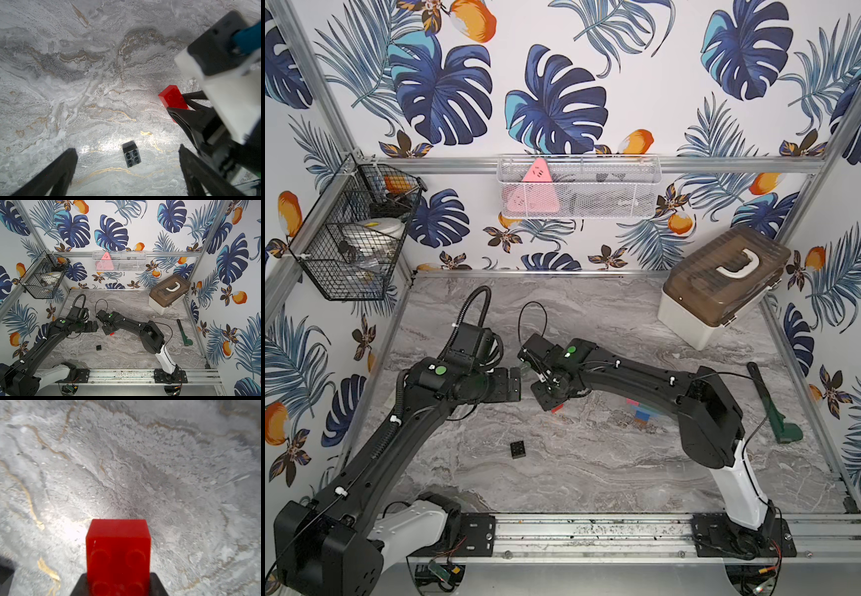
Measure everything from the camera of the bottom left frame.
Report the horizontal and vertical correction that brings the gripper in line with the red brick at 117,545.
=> 0.002 meters left, 0.029 meters up
